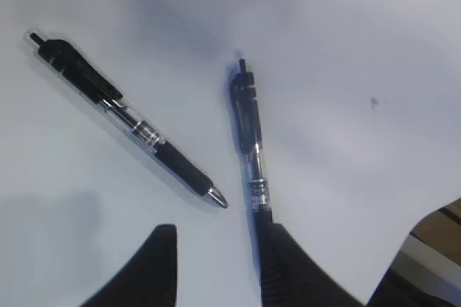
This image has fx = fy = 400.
### How far must the end effector move forward until its tips are level with the pen @ (59, 54) in millimeters? Digits only.
125

### gripper has to go left to reach the pen @ (59, 54)?
Yes.

